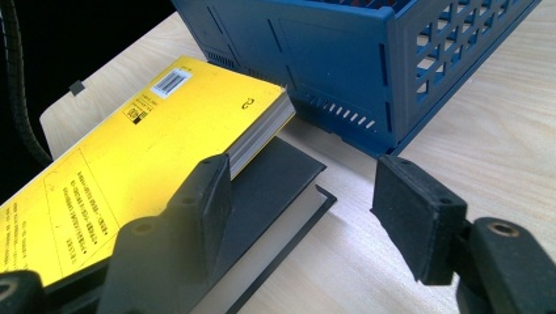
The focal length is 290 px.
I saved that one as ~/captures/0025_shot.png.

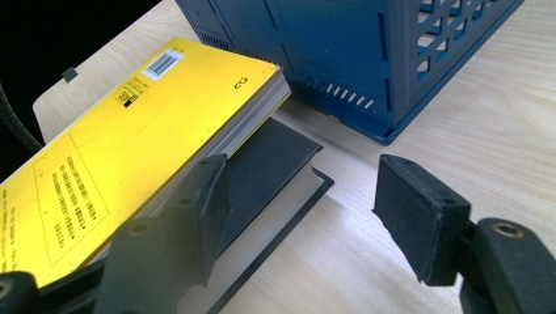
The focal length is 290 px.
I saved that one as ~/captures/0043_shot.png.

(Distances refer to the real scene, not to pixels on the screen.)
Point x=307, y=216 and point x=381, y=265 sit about 4.7 cm from each other.
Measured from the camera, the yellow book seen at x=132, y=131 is 18.3 cm away.
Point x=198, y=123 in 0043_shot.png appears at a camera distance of 16.0 cm.
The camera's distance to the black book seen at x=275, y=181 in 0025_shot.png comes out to 15.5 cm.
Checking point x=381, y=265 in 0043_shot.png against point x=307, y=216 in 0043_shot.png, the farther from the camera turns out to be point x=307, y=216 in 0043_shot.png.
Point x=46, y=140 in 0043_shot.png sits 34.7 cm from the camera.
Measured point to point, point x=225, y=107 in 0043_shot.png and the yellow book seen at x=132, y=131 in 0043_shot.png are 7.0 cm apart.
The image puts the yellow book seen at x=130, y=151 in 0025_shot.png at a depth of 19.3 cm.
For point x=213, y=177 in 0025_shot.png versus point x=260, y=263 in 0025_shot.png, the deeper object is point x=260, y=263 in 0025_shot.png.
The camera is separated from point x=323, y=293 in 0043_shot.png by 14.1 cm.
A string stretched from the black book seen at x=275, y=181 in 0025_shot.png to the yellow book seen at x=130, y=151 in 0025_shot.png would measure 10.7 cm.
